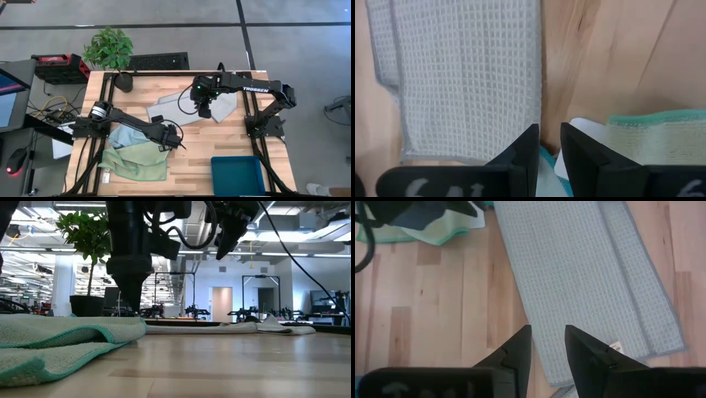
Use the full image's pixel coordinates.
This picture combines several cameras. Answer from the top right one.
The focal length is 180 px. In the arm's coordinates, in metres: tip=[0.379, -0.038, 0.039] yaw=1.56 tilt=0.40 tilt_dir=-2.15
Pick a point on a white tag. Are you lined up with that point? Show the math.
White tag: pixel (585, 127)
Spot straight below the gripper: (562, 114)
Offset right in the image ≈ 0.020 m
Offset up in the image ≈ -0.009 m
Image right, in the arm's axes = (cos(yaw), sin(yaw)) = (cos(1.56), sin(1.56)) = (0.011, 1.000)
Image up, in the arm's axes = (-sin(yaw), cos(yaw)) = (-1.000, 0.011)
Move = offset right · image right + offset up · image up = 0.020 · (0.011, 1.000) + (-0.009) · (-1.000, 0.011) = (0.009, 0.020) m
New position = tip + move = (0.379, -0.038) + (0.009, 0.020) = (0.388, -0.018) m
Distance to move = √(0.009² + 0.020²) = 0.022 m
Lined up (within 0.02 m)? 0.022 ≥ 0.02, so no
